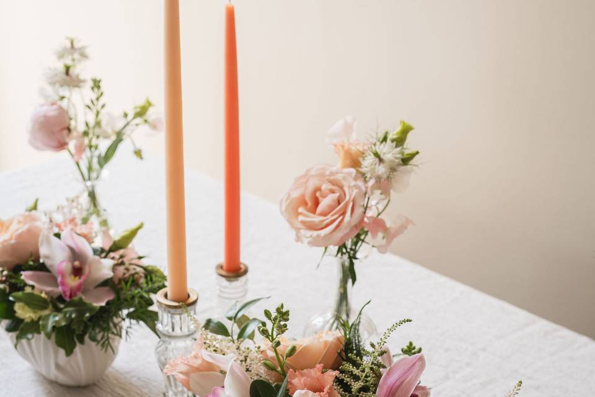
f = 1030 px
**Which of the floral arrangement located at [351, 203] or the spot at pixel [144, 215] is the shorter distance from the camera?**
The floral arrangement located at [351, 203]

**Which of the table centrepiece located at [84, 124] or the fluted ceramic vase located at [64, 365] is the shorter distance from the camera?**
The fluted ceramic vase

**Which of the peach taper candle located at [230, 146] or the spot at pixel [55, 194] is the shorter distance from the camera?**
The peach taper candle located at [230, 146]

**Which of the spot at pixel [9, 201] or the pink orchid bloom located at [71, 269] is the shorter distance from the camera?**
The pink orchid bloom located at [71, 269]

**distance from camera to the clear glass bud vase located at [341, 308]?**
1022 millimetres

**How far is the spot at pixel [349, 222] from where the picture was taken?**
926 millimetres

